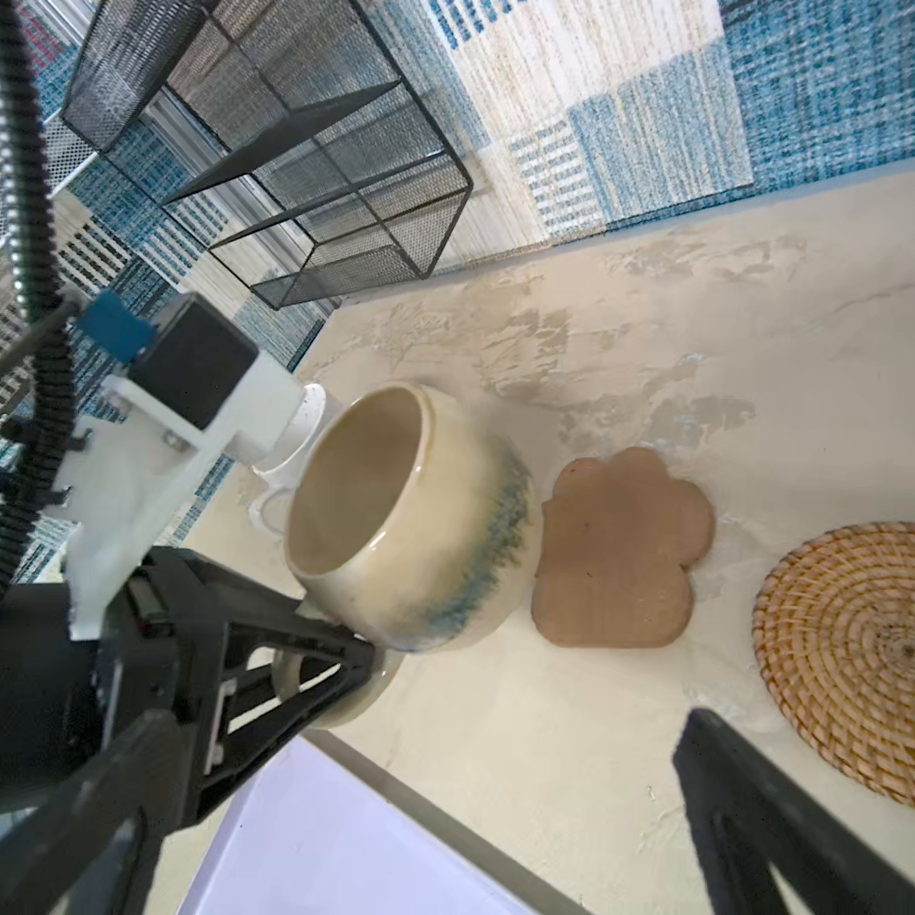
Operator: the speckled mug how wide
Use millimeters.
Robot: About 110 mm.
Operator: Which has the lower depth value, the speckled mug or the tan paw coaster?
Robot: The speckled mug.
